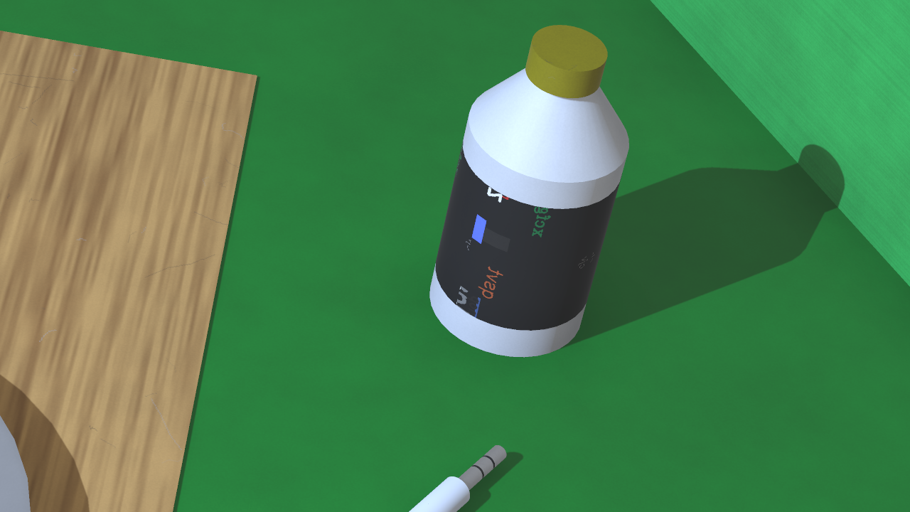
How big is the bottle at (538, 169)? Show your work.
Physical span ≈ 14.2 cm
Edges: (490, 352), (576, 27)
Span in the image = √((576 - 490)² + (352 - 27)²) = 336 px
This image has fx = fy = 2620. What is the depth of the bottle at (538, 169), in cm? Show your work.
Distance from the camera = focal length × physical span / span in the image = 2620 × 14.2 / 336 = 110.7 cm
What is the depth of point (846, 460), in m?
1.065
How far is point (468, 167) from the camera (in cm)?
104.0
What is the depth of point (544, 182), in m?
1.019
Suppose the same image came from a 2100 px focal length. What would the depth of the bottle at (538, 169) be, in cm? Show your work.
Distance from the camera = focal length × physical span / span in the image = 2100 × 14.2 / 336 = 88.8 cm
